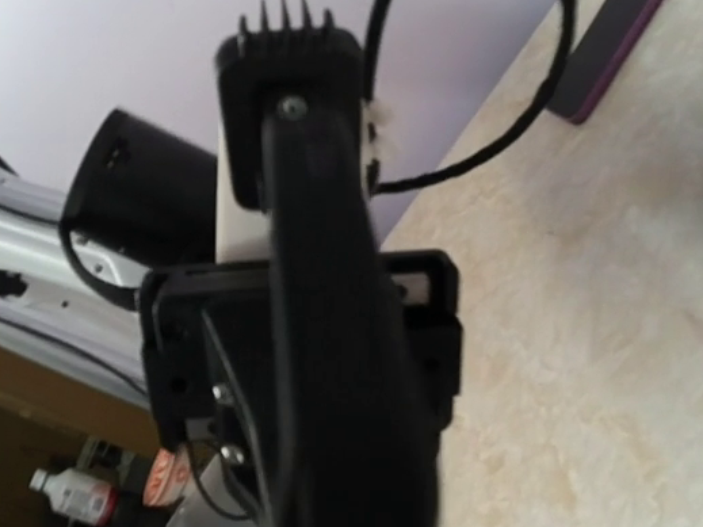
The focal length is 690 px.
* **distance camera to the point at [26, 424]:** 513 cm
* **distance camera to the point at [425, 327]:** 22 cm
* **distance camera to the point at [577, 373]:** 40 cm
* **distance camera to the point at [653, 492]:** 31 cm
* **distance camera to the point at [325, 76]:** 16 cm
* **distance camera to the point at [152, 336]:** 20 cm
